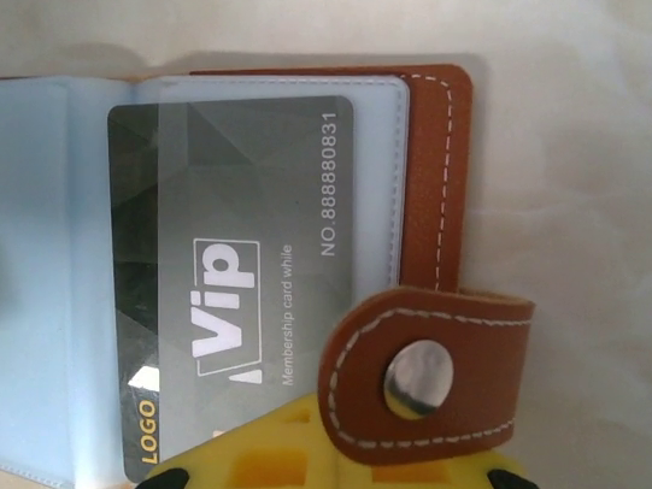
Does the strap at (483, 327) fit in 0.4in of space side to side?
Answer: Nope
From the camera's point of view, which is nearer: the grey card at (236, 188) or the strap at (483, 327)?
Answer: strap
